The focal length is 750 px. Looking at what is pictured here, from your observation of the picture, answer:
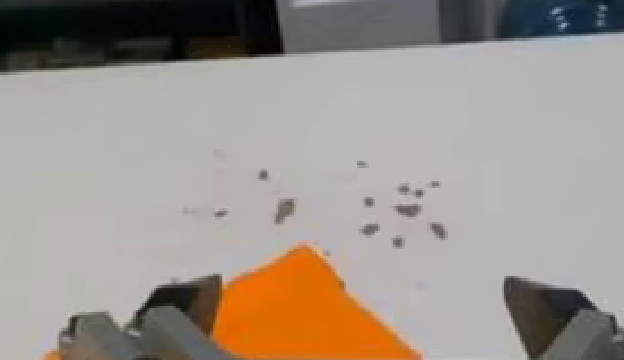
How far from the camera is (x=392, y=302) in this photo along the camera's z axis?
0.288 metres

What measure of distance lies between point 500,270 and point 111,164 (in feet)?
0.675

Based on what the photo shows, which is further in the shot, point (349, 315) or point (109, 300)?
point (109, 300)

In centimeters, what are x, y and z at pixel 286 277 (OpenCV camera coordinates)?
(-1.0, 3.8, 30.1)

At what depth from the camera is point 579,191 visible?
323 millimetres

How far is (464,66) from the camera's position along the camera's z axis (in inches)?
16.51

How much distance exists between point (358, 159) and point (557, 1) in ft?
3.935

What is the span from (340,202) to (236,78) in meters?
0.140

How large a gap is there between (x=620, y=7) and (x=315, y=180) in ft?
4.166

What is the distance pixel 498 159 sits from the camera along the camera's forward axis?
348mm

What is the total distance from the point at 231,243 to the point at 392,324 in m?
0.084

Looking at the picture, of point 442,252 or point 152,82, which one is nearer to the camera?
point 442,252

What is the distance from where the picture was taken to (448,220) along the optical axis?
32.0 cm

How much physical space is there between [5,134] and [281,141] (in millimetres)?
165

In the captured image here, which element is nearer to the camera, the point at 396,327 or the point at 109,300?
the point at 396,327

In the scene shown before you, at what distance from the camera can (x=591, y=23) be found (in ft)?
4.617

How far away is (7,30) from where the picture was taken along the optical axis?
5.826ft

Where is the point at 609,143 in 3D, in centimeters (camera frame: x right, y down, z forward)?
(13.9, -1.7, 34.6)

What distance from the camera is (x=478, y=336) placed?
0.269 meters

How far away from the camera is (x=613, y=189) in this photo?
0.321 m

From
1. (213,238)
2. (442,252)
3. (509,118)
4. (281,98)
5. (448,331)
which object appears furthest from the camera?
(281,98)

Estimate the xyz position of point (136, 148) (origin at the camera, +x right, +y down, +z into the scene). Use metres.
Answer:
(-0.092, -0.017, 0.398)

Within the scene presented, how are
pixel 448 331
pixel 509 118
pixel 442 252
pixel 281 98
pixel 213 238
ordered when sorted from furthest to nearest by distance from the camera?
1. pixel 281 98
2. pixel 509 118
3. pixel 213 238
4. pixel 442 252
5. pixel 448 331
